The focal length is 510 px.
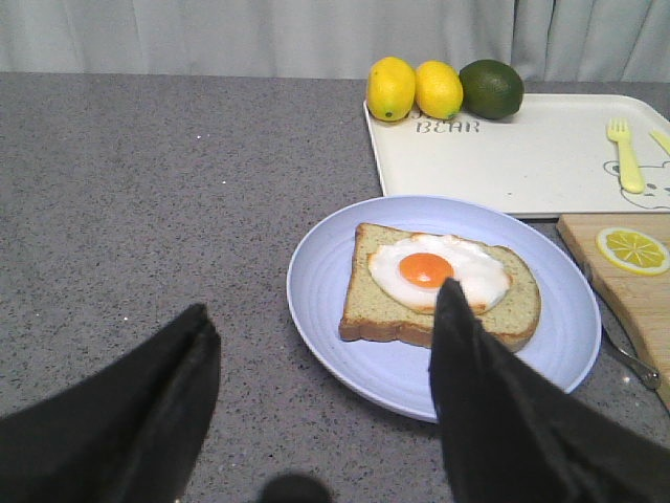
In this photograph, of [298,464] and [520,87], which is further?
[520,87]

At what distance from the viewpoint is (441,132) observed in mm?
633

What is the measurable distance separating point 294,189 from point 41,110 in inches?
14.32

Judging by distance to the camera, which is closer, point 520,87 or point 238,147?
point 238,147

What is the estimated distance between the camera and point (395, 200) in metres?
0.466

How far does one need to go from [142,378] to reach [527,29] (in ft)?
2.516

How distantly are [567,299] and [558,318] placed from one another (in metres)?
0.017

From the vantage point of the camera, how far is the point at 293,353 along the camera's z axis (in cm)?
36.6

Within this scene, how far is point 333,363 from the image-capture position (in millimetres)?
337

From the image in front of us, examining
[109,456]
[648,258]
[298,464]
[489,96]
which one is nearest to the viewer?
[109,456]

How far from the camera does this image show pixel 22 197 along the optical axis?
19.83 inches

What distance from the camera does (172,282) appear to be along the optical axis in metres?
0.419

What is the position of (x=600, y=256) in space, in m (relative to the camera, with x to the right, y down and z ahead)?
(0.221, 0.023, 0.432)

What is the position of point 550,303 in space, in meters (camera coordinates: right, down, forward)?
(0.165, 0.058, 0.399)

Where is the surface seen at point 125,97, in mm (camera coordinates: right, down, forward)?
(-279, -172, 684)

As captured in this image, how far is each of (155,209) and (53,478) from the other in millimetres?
461

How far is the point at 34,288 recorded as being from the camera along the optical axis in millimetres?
409

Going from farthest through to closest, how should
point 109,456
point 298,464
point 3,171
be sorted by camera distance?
point 3,171, point 298,464, point 109,456

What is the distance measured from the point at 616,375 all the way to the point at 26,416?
0.382 m

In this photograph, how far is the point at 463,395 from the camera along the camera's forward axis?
10.0cm

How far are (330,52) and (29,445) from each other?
72.8 centimetres

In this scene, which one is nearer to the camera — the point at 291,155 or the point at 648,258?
the point at 648,258

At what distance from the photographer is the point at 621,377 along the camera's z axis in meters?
0.359
